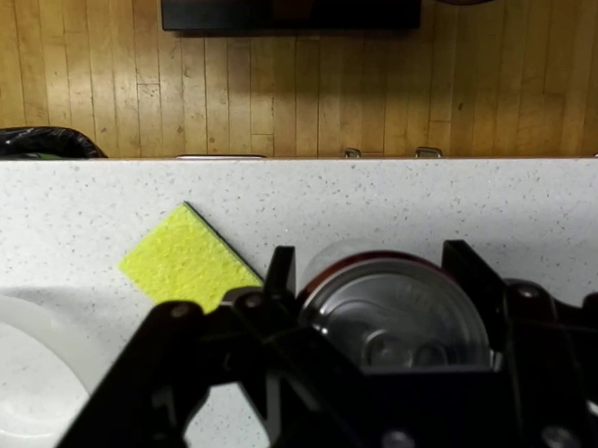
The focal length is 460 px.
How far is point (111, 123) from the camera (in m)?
1.18
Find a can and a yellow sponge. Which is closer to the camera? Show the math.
Can: pixel (387, 305), depth ≈ 12.6 cm
Yellow sponge: pixel (182, 265), depth ≈ 35.0 cm
Depths: 12.6 < 35.0
Closer: can
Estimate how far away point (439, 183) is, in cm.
36.3
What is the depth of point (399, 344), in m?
0.12
